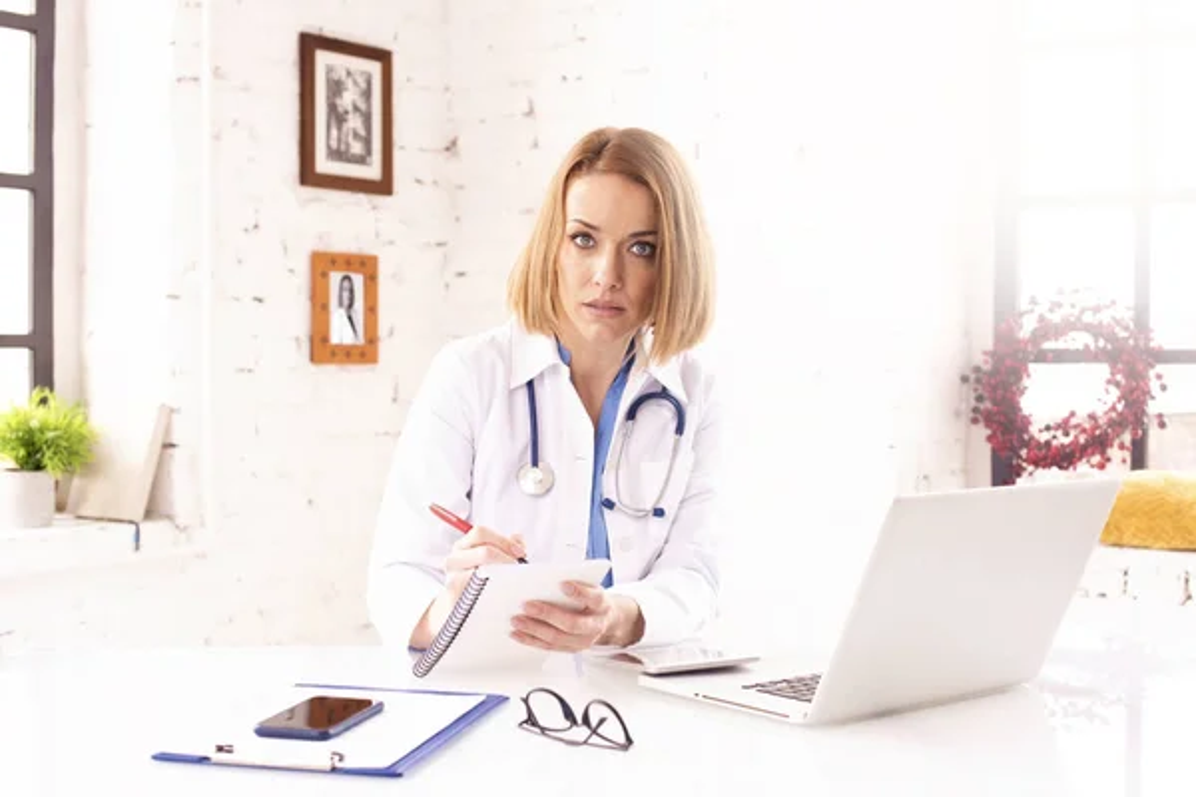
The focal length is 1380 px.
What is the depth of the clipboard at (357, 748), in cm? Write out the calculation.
Opposite edges: (152, 757), (506, 699)
True span across the line of sight ≈ 33.8 cm
Apparent span = √((506 − 152)² + (757 − 699)²) = 359 px
Distance from the camera = focal length × true span / apparent span = 1380 × 33.8 / 359 = 129.9 cm
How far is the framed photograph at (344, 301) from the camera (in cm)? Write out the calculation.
Opposite edges: (344, 252), (343, 365)
True span across the line of sight ≈ 30.9 cm
Apparent span = √((344 − 343)² + (365 − 252)²) = 113 px
Distance from the camera = focal length × true span / apparent span = 1380 × 30.9 / 113 = 377.4 cm
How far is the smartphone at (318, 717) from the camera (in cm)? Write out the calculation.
Opposite edges: (254, 732), (382, 703)
True span across the line of sight ≈ 13.3 cm
Apparent span = √((382 − 254)² + (732 − 703)²) = 131 px
Distance from the camera = focal length × true span / apparent span = 1380 × 13.3 / 131 = 140.1 cm
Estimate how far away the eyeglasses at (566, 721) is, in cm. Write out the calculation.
Opposite edges: (521, 718), (633, 741)
True span across the line of sight ≈ 11.9 cm
Apparent span = √((633 − 521)² + (741 − 718)²) = 114 px
Distance from the camera = focal length × true span / apparent span = 1380 × 11.9 / 114 = 144.1 cm
